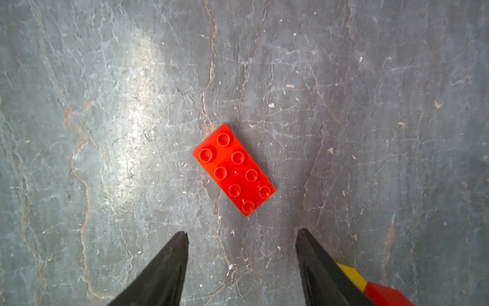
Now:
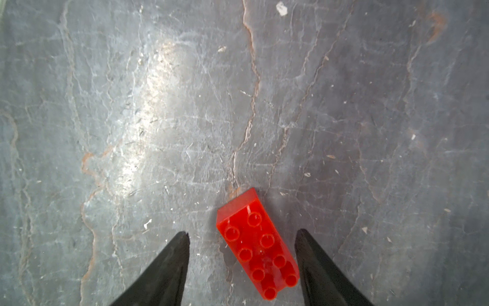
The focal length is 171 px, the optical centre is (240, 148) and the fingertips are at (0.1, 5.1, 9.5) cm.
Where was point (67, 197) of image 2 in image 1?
[56, 153]
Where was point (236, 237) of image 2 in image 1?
[210, 157]
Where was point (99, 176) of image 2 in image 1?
[82, 129]
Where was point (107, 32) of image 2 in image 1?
out of view
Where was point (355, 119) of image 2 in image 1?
[306, 49]
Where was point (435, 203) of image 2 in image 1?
[389, 118]
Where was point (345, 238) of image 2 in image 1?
[315, 160]
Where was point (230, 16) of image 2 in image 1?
out of view
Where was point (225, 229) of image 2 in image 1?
[199, 151]
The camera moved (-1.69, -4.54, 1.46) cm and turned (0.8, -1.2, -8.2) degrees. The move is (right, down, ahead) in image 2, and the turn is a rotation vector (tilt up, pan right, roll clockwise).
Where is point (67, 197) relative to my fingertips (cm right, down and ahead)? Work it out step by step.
Match in image 1: (56, 153)
Lens distortion: small
Without the rotation = (56, 153) rotated by (-0.8, 1.2, 8.2) degrees = (65, 130)
Shift in y = 130 - 197 = -67 px
Pixels from centre = 130 - 148 = -18 px
Depth = (focal length × move down - pixels from centre × move ahead) / shift = (171 × (-4.54) - (-18) × 1.46) / (-67) = (-776.34 - (-26.28)) / (-67) = -750.06 / (-67) = 11.2 cm
Right of the camera ≈ -11.4 cm
Down from the camera ≈ 3.0 cm
From the fingertips = (right, down, depth) - fingertips = (-11.4, 3.0, 11.2) - (0.1, 5.1, 9.5) = (-11.5, -2.1, 1.7) cm
Would the fingertips close on that exact spot? no
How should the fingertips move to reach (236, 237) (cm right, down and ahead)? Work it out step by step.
Match in image 1: (210, 157)
Lens distortion: small
Without the rotation = (210, 157) rotated by (-0.8, 1.2, 8.2) degrees = (213, 155)
Shift in y = 155 - 237 = -82 px
Pixels from centre = 155 - 148 = 7 px
Depth = (focal length × move down - pixels from centre × move ahead) / shift = (171 × (-4.54) - 7 × 1.46) / (-82) = (-776.34 - 10.22) / (-82) = -786.56 / (-82) = 9.6 cm
Right of the camera ≈ -0.2 cm
Down from the camera ≈ 4.6 cm
From the fingertips = (right, down, depth) - fingertips = (-0.2, 4.6, 9.6) - (0.1, 5.1, 9.5) = (-0.3, -0.5, 0.1) cm
Would the fingertips close on that exact spot? yes
